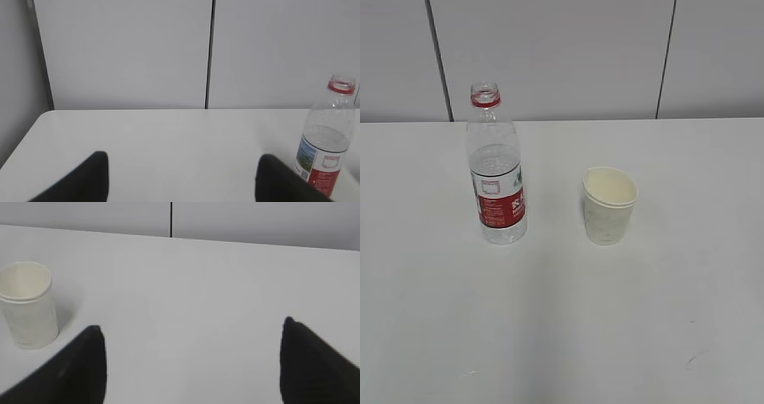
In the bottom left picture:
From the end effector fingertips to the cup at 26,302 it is 348 mm.
